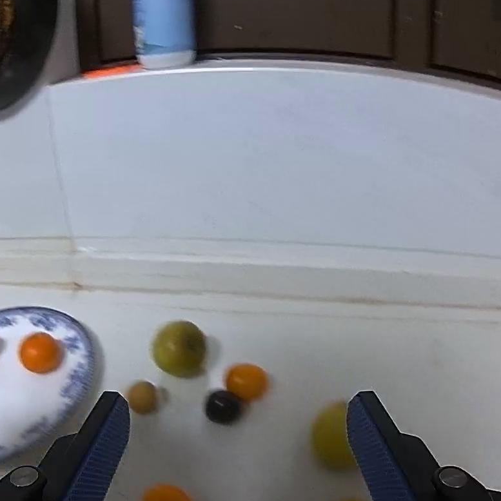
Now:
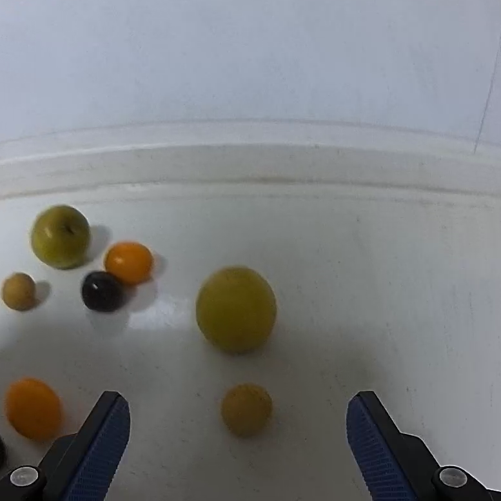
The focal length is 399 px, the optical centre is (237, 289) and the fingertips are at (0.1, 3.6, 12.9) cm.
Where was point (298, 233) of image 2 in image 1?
[386, 354]
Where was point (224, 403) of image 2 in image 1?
out of view
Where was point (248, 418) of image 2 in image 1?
out of view
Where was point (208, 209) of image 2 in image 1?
[308, 328]
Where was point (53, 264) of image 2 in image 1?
[172, 373]
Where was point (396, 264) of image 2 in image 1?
[468, 384]
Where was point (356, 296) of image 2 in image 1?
[434, 415]
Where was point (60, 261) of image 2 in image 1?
[180, 371]
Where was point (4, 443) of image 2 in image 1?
out of view
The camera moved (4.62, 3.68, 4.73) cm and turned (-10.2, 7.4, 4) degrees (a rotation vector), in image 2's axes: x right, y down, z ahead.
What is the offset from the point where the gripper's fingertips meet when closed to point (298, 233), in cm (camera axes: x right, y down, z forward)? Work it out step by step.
In image 1: (386, 354)
Lens distortion: too large to triangulate
Depth ≈ 33.5 cm
Right of the camera = (x - centre x) × depth / focal length = (298 - 237) × 33.5 / 399 = 5.1 cm
Down from the camera = (y - centre y) × depth / focal length = (233 - 289) × 33.5 / 399 = -4.7 cm
Offset = (right, down, depth) - fingertips = (5.1, -4.7, 33.5) - (0.1, 3.6, 12.9) = (5.0, -8.3, 20.6) cm
Between the fingers? no
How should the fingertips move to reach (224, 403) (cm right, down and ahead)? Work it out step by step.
In image 1: out of view, so can't triangulate
Depth ≈ 20.1 cm
Right of the camera ≈ -0.7 cm
Down from the camera ≈ 5.9 cm
Offset = (right, down, depth) - fingertips = (-0.7, 5.9, 20.1) - (0.1, 3.6, 12.9) = (-0.8, 2.3, 7.2) cm
Between the fingers? no
